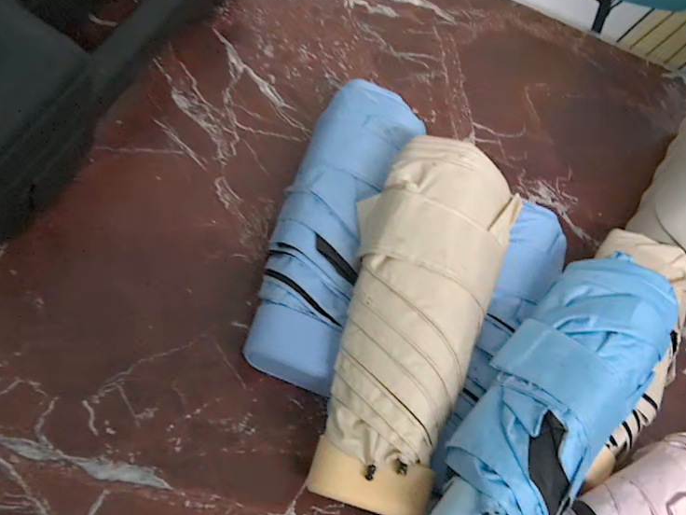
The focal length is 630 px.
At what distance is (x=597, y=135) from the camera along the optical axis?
18.45 inches

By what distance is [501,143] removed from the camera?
1.415 ft

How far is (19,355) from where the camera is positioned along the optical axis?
0.28 m

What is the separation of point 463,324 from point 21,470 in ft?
0.61

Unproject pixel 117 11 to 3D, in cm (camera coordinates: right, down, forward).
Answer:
(-11.5, -11.9, 37.2)

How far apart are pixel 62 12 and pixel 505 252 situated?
0.23 m

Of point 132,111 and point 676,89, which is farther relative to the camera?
point 676,89

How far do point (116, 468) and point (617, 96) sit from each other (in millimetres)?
442

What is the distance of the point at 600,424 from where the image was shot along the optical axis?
0.25 metres

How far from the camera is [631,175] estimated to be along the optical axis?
1.516 feet

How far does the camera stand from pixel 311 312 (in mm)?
291

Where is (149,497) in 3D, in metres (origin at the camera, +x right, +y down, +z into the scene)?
(-0.079, 0.095, 0.265)

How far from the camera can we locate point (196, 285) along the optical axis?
314mm

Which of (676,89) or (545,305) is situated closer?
(545,305)

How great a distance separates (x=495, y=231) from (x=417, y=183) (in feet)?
0.14

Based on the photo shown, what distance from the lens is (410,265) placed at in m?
0.27

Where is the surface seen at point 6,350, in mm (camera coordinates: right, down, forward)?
(-135, 38, 277)

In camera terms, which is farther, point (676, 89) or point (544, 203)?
point (676, 89)

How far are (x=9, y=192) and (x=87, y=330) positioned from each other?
60mm

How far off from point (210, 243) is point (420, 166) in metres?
0.11

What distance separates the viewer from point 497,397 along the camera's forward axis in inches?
10.23

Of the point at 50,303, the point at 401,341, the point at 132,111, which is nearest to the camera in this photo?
the point at 401,341

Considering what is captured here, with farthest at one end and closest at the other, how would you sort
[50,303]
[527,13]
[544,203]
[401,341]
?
[527,13]
[544,203]
[50,303]
[401,341]
